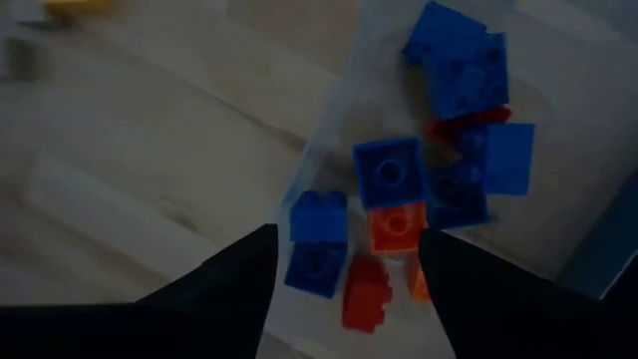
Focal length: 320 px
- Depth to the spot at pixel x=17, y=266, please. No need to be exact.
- 24 cm.
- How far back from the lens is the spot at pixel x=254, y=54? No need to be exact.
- 20 cm.
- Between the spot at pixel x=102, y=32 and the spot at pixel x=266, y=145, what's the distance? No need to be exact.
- 13 cm.
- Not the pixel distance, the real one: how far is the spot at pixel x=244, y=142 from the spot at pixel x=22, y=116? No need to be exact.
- 16 cm.
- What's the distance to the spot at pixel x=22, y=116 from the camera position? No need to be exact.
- 22 cm.
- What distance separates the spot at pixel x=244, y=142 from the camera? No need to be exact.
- 21 cm.
